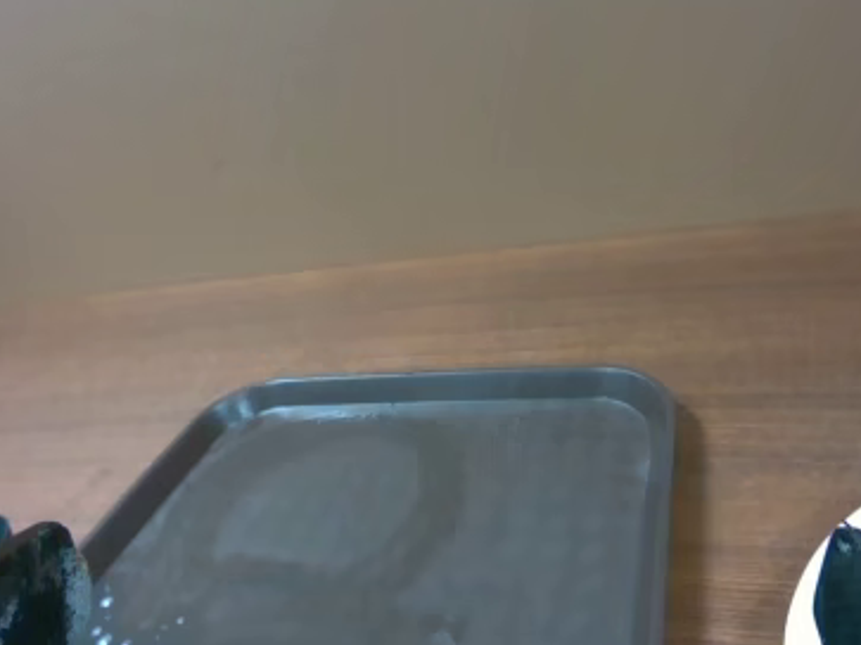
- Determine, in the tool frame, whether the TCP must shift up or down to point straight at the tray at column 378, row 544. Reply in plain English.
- To aim directly at the tray at column 378, row 544, the end effector must shift, in its own frame, down.
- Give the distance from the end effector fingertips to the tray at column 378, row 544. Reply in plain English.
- Right now, the tray is 29.2 cm from the gripper tips.
